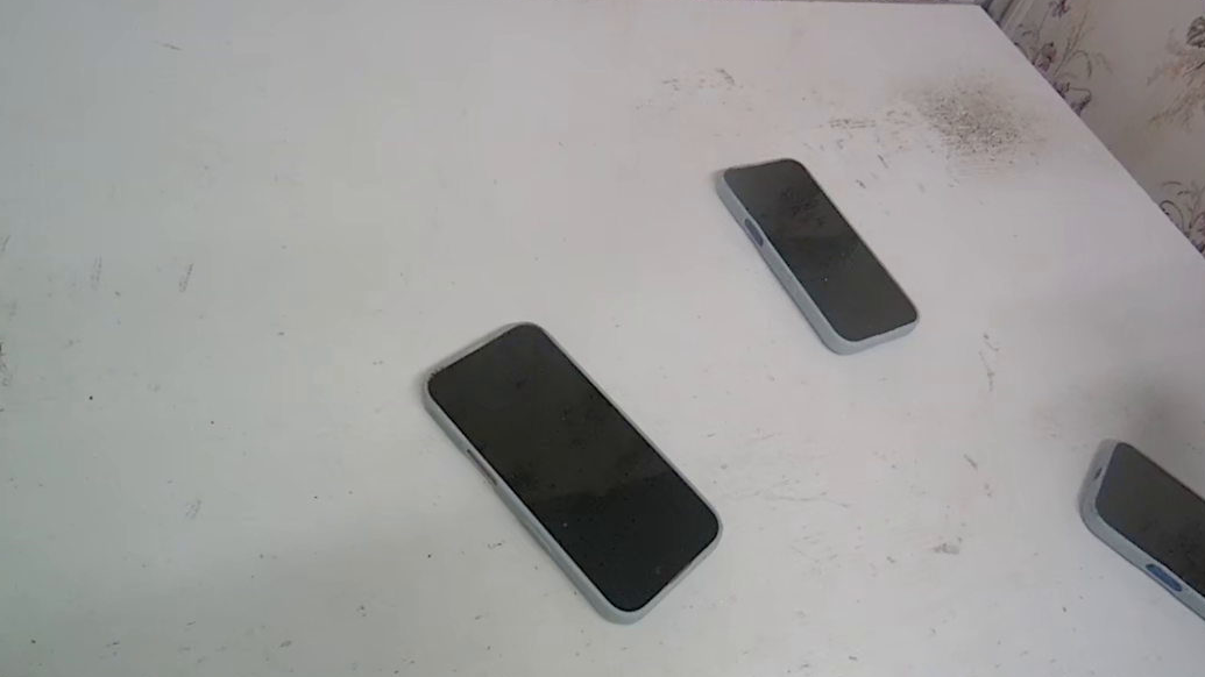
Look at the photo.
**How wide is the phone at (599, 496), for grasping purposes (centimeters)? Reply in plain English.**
A gripper closing on the phone at (599, 496) needs an opening of about 7.2 cm.

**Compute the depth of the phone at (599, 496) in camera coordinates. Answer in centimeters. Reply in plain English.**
The phone at (599, 496) is at a depth of 36.8 cm.

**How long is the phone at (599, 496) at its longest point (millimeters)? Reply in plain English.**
Judging from the image, the phone at (599, 496) is about 149 mm long.

